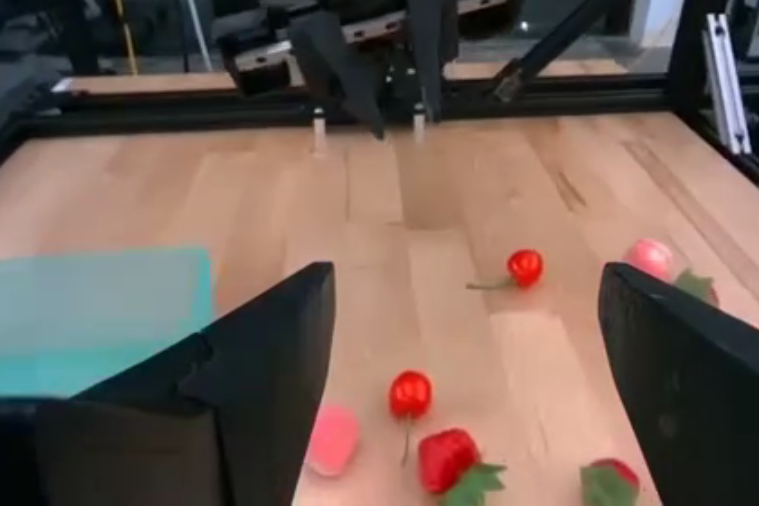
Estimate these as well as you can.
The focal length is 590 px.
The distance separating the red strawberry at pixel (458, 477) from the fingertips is 201 mm.
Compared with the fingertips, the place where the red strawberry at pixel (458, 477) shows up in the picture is lower.
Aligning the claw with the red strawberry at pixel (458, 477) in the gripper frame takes 9 mm right and 166 mm down.
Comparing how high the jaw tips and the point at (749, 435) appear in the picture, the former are higher.
